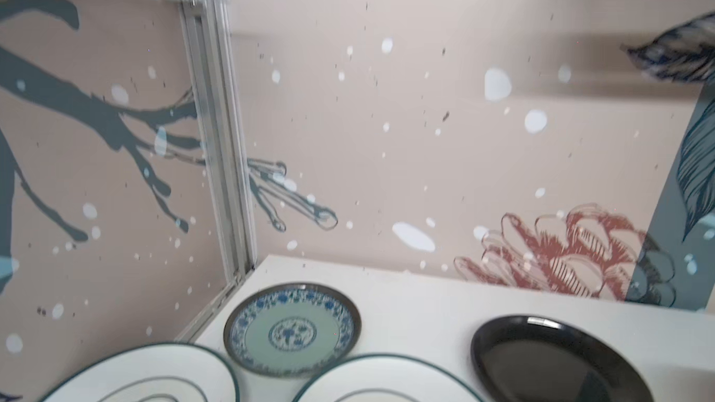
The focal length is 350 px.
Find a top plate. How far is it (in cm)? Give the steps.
Position in the image: (293, 329)
Opposite edges: (224, 329), (360, 329)
Apparent size = 360 − 224 = 136 px
True size ≈ 15.1 cm
Depth = focal length × true size ÷ apparent size = 350 × 15.1 ÷ 136 = 38.9 cm
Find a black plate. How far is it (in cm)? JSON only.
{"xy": [561, 381], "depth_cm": 33.9}
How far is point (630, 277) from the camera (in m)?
0.45
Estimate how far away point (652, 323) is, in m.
0.41
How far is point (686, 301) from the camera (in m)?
0.45
